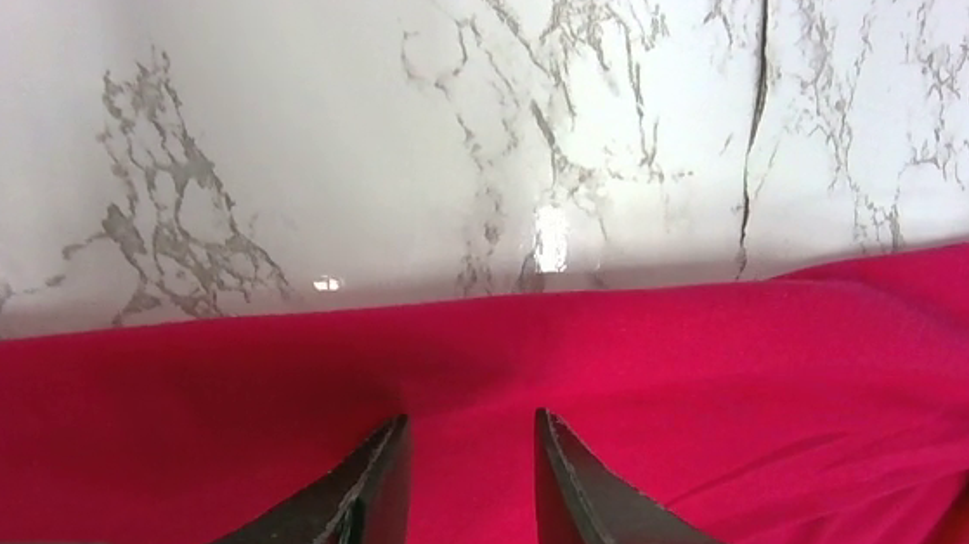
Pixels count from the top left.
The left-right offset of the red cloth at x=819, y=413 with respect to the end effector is 0.11 m right.
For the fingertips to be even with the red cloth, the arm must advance 0.04 m.
